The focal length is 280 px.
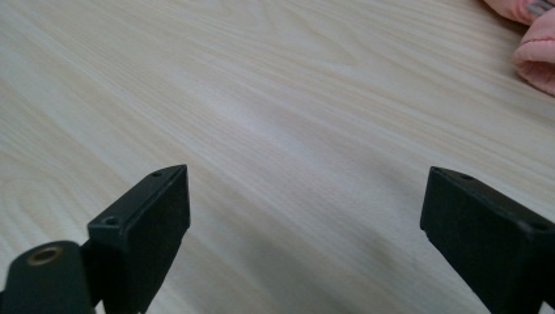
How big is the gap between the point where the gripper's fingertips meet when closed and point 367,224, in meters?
0.04

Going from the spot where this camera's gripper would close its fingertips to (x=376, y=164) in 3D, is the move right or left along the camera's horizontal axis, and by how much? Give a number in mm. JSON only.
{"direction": "right", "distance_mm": 40}

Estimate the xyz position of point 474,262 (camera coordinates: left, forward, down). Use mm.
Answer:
(-51, 73, 27)

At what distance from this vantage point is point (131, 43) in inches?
7.45

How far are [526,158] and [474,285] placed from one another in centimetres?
9.9

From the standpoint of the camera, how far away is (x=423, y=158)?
13.9 centimetres

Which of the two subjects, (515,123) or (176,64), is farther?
(176,64)

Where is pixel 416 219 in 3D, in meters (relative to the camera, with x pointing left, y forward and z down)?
(-0.063, 0.126, 0.027)

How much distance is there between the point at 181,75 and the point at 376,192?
13.1 cm

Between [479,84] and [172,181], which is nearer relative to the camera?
[172,181]

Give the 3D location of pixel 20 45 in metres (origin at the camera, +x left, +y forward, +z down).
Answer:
(0.177, 0.195, -0.078)

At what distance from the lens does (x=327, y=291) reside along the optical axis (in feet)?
0.38

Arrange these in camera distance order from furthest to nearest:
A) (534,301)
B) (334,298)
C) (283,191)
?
(283,191) → (334,298) → (534,301)

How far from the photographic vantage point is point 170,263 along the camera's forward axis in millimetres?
80

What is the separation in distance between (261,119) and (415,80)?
9.1 cm

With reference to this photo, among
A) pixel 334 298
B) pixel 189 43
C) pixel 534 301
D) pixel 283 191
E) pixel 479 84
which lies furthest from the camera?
pixel 189 43

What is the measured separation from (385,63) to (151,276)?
6.39 inches

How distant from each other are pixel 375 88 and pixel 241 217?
10.3cm

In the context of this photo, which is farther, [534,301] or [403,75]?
[403,75]

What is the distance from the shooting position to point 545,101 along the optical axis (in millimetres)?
150

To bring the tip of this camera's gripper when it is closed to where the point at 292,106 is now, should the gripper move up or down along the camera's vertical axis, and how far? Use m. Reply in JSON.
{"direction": "up", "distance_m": 0.037}

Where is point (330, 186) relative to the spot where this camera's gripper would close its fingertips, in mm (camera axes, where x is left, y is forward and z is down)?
(-17, 23, 5)

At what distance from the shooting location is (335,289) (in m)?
0.12

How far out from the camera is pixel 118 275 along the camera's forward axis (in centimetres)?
6.0

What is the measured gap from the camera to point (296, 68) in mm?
170

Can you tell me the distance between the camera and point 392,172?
0.449ft
